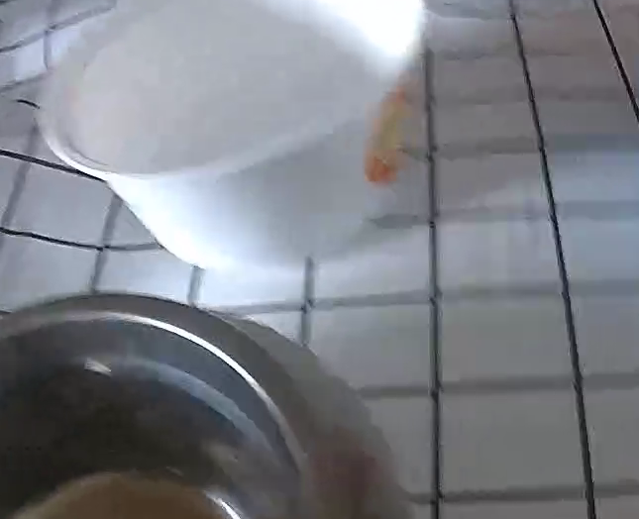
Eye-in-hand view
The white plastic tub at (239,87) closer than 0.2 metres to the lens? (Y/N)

N

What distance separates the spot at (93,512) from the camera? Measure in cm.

The depth of the spot at (93,512) is 19.5 centimetres.

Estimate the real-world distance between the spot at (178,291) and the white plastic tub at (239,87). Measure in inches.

The Euclidean distance from the spot at (178,291) to the white plastic tub at (239,87) measures 3.3 inches.

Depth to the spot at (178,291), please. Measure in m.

From where the picture was taken, the spot at (178,291) is about 0.277 metres away.

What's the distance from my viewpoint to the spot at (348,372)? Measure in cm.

The distance from the camera to the spot at (348,372) is 24.1 centimetres.

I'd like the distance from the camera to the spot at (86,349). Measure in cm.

From the lens, the spot at (86,349) is about 19.2 centimetres away.

